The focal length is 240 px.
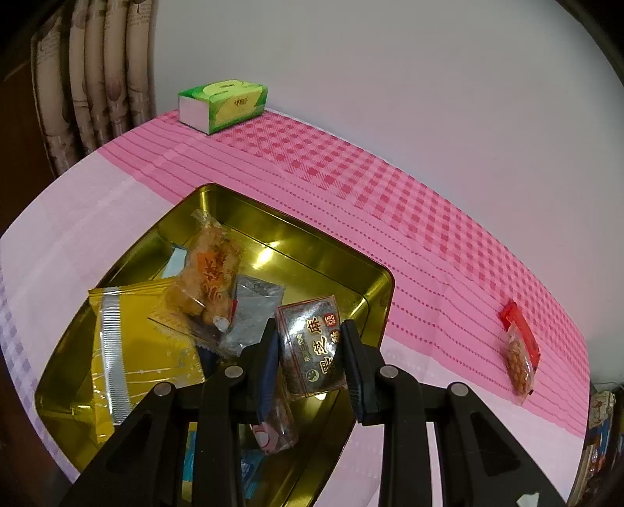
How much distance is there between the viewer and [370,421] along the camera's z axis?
2.52 inches

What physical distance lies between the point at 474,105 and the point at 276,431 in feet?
1.459

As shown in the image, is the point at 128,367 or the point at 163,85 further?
the point at 163,85

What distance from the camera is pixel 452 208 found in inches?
13.98

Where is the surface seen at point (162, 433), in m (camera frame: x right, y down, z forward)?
(-0.041, 0.046, 0.044)

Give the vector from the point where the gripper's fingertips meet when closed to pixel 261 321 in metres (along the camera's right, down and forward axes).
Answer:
(-0.033, 0.001, 0.023)

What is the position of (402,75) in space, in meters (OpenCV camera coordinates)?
(0.142, -0.294, 0.265)

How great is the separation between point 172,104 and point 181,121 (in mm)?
368

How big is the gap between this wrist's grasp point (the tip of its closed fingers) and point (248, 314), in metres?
0.048

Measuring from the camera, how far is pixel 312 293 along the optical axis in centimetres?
20.3

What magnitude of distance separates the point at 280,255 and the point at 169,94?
710 mm

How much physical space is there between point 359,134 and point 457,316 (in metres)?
0.333

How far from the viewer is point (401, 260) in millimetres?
254

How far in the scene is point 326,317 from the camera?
11.4cm

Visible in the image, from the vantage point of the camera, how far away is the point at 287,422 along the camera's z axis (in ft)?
0.380

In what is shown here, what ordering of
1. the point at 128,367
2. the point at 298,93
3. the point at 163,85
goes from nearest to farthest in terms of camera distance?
the point at 128,367 < the point at 298,93 < the point at 163,85

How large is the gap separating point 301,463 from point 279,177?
0.297 m

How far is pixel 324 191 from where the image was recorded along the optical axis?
28.9 cm

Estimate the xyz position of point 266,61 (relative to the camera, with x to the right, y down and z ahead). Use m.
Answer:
(-0.087, -0.397, 0.339)

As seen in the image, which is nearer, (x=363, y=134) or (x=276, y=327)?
(x=276, y=327)

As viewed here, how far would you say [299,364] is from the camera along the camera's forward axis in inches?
4.00

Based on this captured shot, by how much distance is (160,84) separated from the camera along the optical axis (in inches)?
18.87

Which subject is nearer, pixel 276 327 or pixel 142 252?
pixel 276 327

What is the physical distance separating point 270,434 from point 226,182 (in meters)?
0.257

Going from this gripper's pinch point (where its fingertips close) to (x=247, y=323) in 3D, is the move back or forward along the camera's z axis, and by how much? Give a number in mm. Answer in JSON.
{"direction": "forward", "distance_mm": 20}

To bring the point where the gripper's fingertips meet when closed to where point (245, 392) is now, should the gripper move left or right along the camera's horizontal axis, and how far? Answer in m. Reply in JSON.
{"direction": "left", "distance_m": 0.023}

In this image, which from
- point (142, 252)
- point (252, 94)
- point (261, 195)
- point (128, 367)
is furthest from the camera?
point (252, 94)
